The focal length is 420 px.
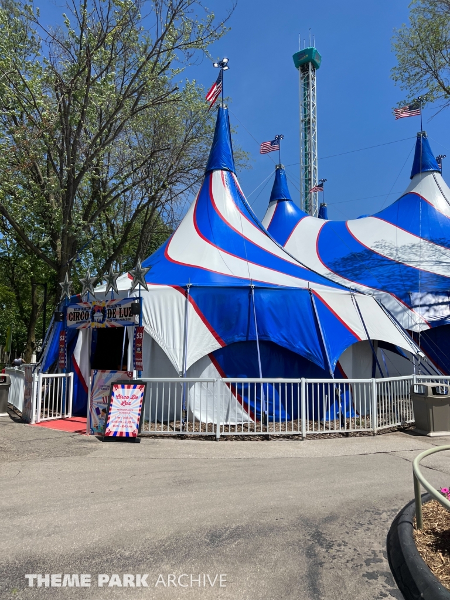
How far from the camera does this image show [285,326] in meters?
8.98

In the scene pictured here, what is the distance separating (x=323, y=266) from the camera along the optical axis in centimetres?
1612

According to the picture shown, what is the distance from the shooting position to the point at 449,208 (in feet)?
55.2

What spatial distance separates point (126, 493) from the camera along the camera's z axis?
4535 mm

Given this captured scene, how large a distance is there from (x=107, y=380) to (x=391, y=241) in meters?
12.5

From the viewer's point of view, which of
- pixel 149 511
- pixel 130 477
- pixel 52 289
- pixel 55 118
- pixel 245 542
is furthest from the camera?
pixel 52 289

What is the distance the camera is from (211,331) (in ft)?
28.7

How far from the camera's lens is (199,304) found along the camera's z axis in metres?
8.99

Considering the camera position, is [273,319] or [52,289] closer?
[273,319]

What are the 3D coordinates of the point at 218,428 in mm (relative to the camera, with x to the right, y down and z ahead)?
(-119, 2259, 7426)

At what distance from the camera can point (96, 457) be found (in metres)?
6.11

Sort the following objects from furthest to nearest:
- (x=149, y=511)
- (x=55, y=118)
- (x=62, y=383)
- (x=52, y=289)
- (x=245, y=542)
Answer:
(x=52, y=289)
(x=55, y=118)
(x=62, y=383)
(x=149, y=511)
(x=245, y=542)

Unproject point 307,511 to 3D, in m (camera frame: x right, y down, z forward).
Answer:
(0.79, 2.03, 4.04)

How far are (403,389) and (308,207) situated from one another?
3115 cm

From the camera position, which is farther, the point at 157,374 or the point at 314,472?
the point at 157,374

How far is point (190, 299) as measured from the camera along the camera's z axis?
8.99 metres

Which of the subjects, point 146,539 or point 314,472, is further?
point 314,472

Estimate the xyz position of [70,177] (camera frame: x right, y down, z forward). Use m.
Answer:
(-4.58, -3.62, 12.48)

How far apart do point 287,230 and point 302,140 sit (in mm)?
23585

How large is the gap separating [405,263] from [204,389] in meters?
9.83

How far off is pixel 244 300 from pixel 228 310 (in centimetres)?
41

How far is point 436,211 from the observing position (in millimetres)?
16547

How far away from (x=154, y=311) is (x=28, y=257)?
44.4ft
